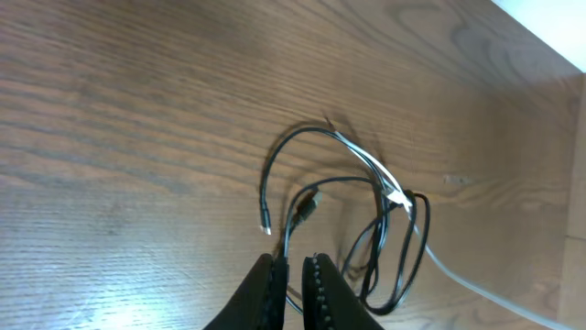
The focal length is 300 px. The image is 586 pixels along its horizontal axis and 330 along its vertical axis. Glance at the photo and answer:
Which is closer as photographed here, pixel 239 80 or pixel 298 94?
pixel 239 80

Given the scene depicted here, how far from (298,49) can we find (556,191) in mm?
748

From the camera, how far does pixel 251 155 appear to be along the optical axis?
288 mm

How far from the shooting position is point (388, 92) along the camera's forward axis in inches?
15.07

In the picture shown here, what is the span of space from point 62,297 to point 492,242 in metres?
0.633

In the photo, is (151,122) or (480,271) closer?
(151,122)

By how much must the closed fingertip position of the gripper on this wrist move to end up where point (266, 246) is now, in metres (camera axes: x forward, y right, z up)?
(0.207, -0.028, -0.048)

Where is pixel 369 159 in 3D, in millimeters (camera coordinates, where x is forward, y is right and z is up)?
(368, 92, 8)

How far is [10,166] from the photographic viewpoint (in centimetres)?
19.8

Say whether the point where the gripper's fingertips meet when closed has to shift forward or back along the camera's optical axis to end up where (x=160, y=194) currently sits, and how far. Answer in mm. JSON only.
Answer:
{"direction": "forward", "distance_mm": 152}

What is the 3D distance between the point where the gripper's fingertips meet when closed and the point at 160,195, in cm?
18.8

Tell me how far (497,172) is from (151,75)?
0.584 metres

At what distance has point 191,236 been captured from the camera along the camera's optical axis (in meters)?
0.262

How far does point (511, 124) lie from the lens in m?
0.562

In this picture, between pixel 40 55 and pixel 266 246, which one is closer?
pixel 40 55

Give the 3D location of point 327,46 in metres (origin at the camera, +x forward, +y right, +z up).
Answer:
(0.328, 0.036, 0.132)

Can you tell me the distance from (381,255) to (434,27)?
331 millimetres

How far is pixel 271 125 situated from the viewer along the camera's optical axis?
0.976ft

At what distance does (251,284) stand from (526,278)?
2.583 feet

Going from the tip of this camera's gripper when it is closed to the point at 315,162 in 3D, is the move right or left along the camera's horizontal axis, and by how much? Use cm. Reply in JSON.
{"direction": "right", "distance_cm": 2.3}

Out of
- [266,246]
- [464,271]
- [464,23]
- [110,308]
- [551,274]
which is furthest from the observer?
[551,274]

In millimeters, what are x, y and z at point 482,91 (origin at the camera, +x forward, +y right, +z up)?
(501, 318, 126)

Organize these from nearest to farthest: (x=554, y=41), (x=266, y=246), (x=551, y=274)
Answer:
1. (x=266, y=246)
2. (x=554, y=41)
3. (x=551, y=274)

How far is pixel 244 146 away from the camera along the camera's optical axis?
0.283m

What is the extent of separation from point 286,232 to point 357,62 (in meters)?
0.213

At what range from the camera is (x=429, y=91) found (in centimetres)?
42.7

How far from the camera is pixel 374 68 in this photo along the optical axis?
14.44 inches
